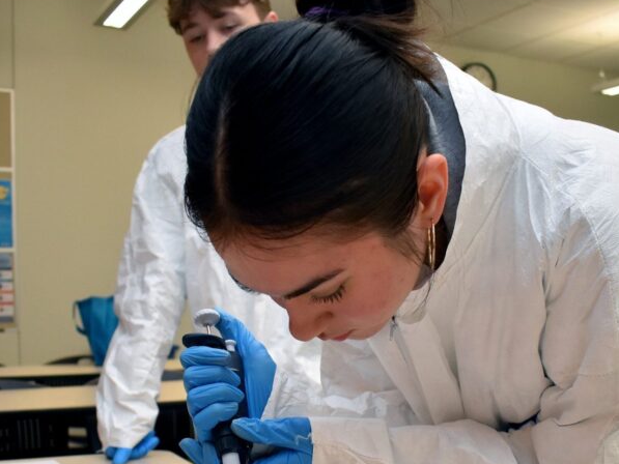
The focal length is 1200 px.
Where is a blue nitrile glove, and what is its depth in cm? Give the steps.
Position in the image: (223, 380)
Endpoints: (186, 453), (251, 334)
Size in the image = √((251 − 186)² + (453 − 334)²) = 136 px
True size ≈ 11.6 cm
Distance from the camera = focal length × true size ÷ size in the image = 1200 × 11.6 ÷ 136 = 102.4 cm
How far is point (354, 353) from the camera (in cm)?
113.1
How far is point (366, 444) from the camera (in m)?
0.93
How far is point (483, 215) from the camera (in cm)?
91.7
